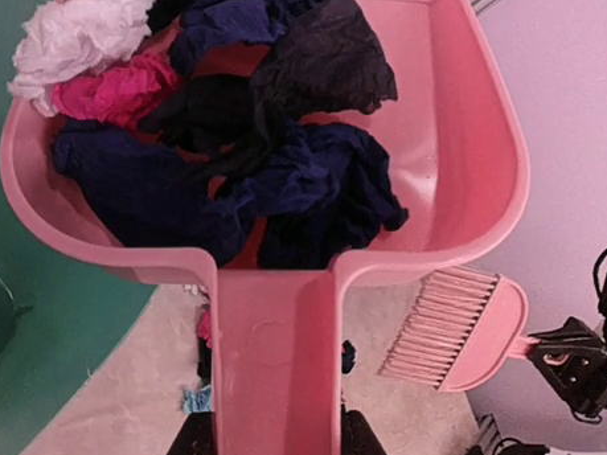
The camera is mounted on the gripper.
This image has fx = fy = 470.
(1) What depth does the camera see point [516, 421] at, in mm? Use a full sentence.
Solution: Point [516, 421] sits 837 millimeters from the camera.
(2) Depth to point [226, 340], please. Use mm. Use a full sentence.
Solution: Point [226, 340] has a depth from the camera of 87 millimeters.
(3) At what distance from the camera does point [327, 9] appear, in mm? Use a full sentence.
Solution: The z-distance from the camera to point [327, 9] is 122 millimeters.
